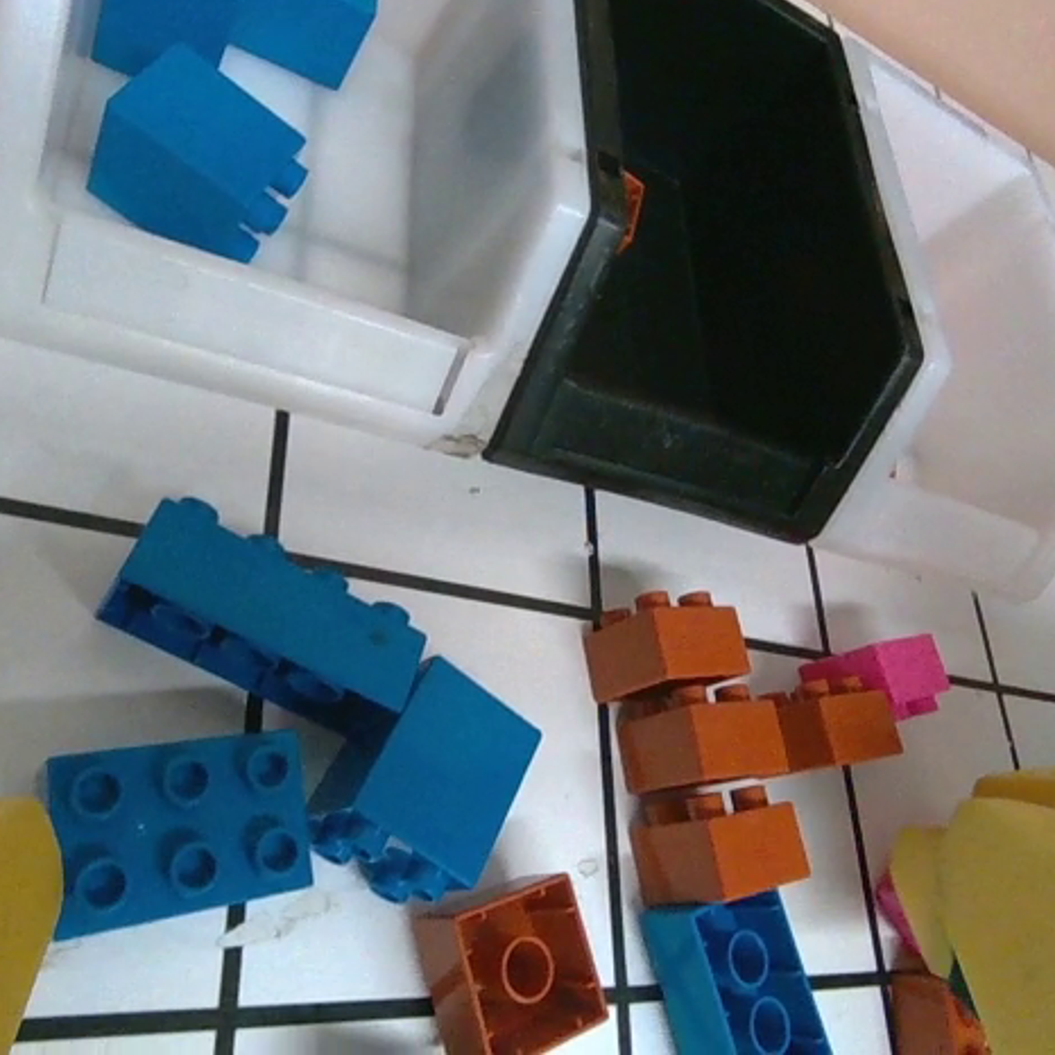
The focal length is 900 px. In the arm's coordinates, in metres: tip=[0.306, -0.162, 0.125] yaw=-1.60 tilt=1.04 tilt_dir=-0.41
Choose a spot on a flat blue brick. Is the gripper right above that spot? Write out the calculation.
Flat blue brick: at (175, 832)
Spot straight below the gripper: (221, 895)
Offset right in the image ≈ -0.010 m
Offset up in the image ≈ 0.011 m
Image right, in the arm's axes = (cos(yaw), sin(yaw)) = (cos(-1.60), sin(-1.60)) = (-0.029, -1.000)
Image up, in the arm's axes = (-sin(yaw), cos(yaw)) = (1.000, -0.029)
Move = offset right × image right + offset up × image up = -0.010 × (-0.029, -1.000) + 0.011 × (1.000, -0.029) = (0.011, 0.010) m
New position = tip + move = (0.306, -0.162) + (0.011, 0.010) = (0.317, -0.152) m
Length of the move = √(0.011² + 0.010²) = 0.015 m
Lined up (within 0.02 m)? 0.015 < 0.02, so yes
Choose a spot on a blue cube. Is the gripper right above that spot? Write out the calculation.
Blue cube: at (435, 773)
Spot straight below the gripper: (221, 895)
Offset right in the image ≈ 0.038 m
Offset up in the image ≈ 0.024 m
Image right, in the arm's axes = (cos(yaw), sin(yaw)) = (cos(-1.60), sin(-1.60)) = (-0.029, -1.000)
Image up, in the arm's axes = (-sin(yaw), cos(yaw)) = (1.000, -0.029)
Move = offset right × image right + offset up × image up = 0.038 × (-0.029, -1.000) + 0.024 × (1.000, -0.029) = (0.023, -0.039) m
New position = tip + move = (0.306, -0.162) + (0.023, -0.039) = (0.329, -0.201) m
Length of the move = √(0.023² + (-0.039)²) = 0.045 m
Lined up (within 0.02 m)? 0.045 ≥ 0.02, so no
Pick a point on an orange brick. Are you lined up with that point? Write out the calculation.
Orange brick: at (510, 965)
Spot straight below the gripper: (221, 895)
Offset right in the image ≈ 0.068 m
Offset up in the image ≈ -0.012 m
Image right, in the arm's axes = (cos(yaw), sin(yaw)) = (cos(-1.60), sin(-1.60)) = (-0.029, -1.000)
Image up, in the arm's axes = (-sin(yaw), cos(yaw)) = (1.000, -0.029)
Move = offset right × image right + offset up × image up = 0.068 × (-0.029, -1.000) + (-0.012) × (1.000, -0.029) = (-0.014, -0.068) m
New position = tip + move = (0.306, -0.162) + (-0.014, -0.068) = (0.292, -0.230) m
Length of the move = √((-0.014)² + (-0.068)²) = 0.069 m
Lined up (within 0.02 m)? 0.069 ≥ 0.02, so no
